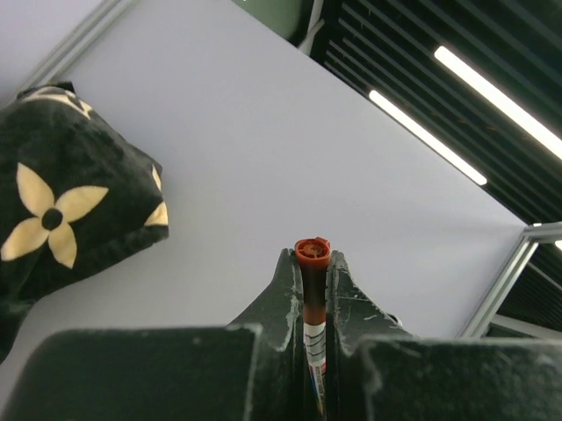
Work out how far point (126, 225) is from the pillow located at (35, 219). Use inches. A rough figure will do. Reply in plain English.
The vector from point (126, 225) to the pillow located at (35, 219) has a length of 5 in.
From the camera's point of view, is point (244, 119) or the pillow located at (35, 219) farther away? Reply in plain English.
From the camera's viewpoint, the farther of the pillow located at (35, 219) and point (244, 119) is point (244, 119).
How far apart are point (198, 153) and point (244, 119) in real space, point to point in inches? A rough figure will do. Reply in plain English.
The real-world distance between point (198, 153) and point (244, 119) is approximately 5 in.
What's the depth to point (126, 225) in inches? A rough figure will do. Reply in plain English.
Point (126, 225) lies at roughly 26 in from the camera.
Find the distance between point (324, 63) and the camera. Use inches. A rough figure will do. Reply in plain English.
The distance from the camera to point (324, 63) is 122 in.
